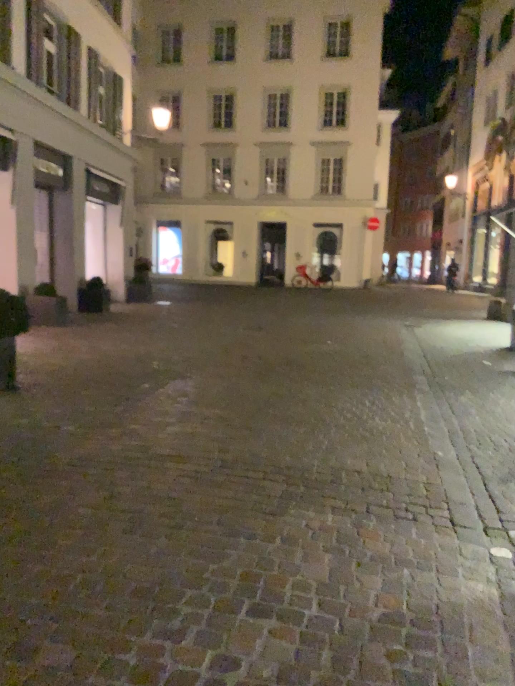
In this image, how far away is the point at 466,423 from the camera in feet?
15.7

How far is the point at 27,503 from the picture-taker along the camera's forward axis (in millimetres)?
3080

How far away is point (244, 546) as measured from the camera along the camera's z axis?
8.77 feet

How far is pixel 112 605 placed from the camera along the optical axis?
2.21 metres

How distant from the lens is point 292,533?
282 cm

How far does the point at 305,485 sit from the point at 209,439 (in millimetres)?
963

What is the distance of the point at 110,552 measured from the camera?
8.51 feet

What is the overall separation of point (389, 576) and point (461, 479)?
4.47 ft

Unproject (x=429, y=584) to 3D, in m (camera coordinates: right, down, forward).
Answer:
(0.74, 1.06, 2.45)

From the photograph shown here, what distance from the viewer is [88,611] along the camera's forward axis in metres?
2.18

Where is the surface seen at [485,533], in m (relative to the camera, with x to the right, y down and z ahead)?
(1.17, 1.01, 2.94)

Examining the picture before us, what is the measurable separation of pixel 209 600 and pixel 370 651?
2.07 ft

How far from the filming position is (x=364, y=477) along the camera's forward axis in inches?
141

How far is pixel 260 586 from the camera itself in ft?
7.72

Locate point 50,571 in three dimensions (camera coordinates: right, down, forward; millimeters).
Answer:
(-871, 999, 2439)

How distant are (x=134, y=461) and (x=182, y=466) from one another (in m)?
0.33
